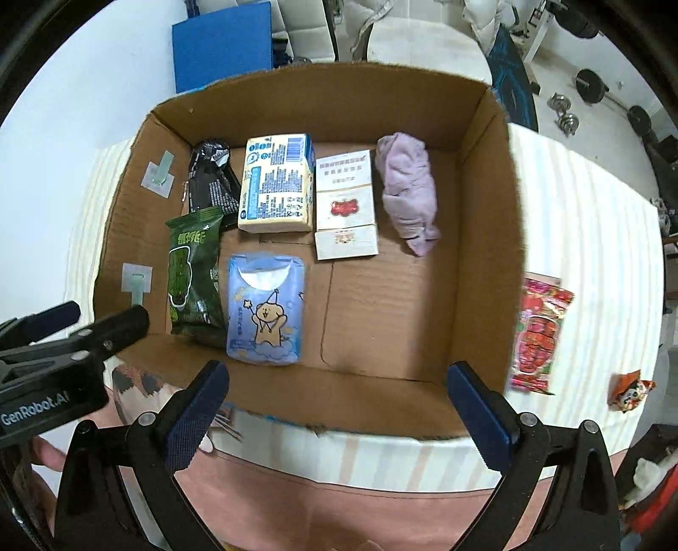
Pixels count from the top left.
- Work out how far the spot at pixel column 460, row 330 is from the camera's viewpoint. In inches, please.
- 8.1 inches.
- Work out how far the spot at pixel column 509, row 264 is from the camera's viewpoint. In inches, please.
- 5.4 inches.
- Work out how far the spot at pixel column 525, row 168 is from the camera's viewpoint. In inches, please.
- 9.0 inches.
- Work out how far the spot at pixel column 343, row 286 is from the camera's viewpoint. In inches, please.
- 9.6 inches.
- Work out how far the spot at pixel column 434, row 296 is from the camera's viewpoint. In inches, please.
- 9.0 inches.
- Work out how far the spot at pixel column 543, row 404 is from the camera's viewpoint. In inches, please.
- 8.5 inches.
